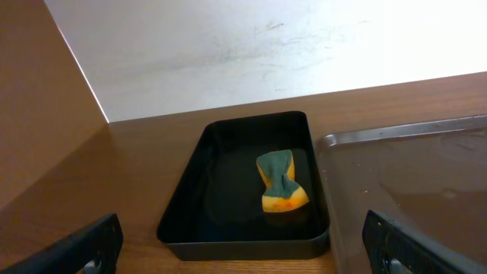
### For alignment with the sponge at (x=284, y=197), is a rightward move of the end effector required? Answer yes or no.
yes

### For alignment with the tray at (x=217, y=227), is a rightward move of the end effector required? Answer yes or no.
no

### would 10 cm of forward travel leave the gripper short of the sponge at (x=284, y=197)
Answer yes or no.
yes

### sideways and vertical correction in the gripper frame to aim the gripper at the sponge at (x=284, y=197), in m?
right: 0.050 m; down: 0.124 m

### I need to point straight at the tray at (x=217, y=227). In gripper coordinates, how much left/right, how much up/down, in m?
left: 0.033 m; down: 0.164 m

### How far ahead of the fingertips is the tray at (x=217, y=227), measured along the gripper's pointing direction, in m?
0.157 m

